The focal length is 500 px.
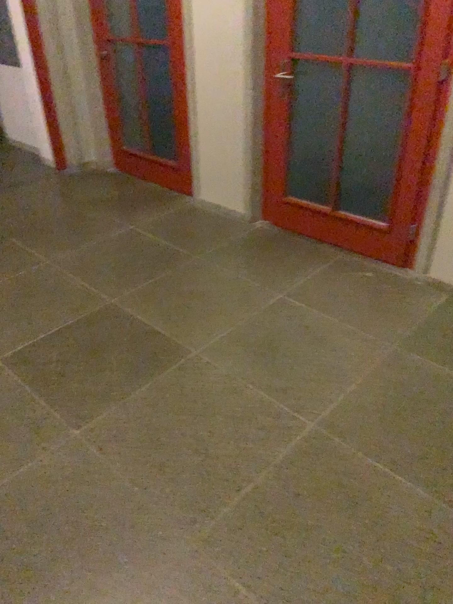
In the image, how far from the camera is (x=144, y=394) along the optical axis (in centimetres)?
221

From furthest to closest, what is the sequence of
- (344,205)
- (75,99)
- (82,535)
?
(75,99)
(344,205)
(82,535)

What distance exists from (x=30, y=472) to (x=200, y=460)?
636mm

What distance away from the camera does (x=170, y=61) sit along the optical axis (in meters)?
3.55

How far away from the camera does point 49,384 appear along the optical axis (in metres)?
2.28

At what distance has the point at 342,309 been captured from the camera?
2723mm

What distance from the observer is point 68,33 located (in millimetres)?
4121

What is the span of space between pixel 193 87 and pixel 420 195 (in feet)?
5.68

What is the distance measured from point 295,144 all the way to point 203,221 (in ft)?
2.84

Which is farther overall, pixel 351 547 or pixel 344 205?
pixel 344 205

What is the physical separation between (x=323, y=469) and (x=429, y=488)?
0.37 meters

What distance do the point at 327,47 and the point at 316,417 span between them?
118 inches

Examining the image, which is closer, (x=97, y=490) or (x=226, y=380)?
(x=97, y=490)

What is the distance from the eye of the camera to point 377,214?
307 cm

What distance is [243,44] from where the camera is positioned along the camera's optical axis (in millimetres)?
3080

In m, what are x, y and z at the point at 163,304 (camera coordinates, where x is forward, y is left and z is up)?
(2.81, 0.35, -0.05)

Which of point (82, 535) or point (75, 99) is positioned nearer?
point (82, 535)

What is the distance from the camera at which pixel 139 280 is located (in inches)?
119

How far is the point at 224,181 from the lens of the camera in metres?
3.66

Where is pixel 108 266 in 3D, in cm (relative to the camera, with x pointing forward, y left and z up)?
(318, 74, 18)

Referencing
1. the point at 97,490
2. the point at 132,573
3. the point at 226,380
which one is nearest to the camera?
the point at 132,573

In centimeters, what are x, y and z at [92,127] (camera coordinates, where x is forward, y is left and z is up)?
(452, 120, 151)

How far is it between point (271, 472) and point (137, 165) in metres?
3.22
